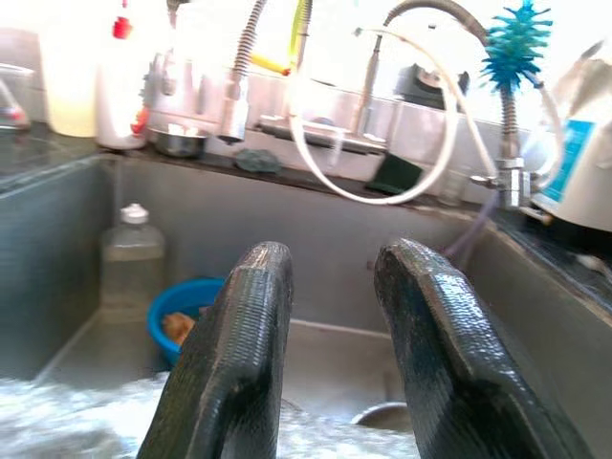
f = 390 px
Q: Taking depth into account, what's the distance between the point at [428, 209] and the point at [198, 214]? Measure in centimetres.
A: 33.1 cm
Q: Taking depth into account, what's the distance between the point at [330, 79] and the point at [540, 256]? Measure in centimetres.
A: 36.3 cm
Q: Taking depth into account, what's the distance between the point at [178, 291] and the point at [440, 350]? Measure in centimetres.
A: 53.4 cm
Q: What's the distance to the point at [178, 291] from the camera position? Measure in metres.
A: 0.548 m
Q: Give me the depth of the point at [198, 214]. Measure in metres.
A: 0.552 m
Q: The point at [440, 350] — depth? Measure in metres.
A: 0.062 m
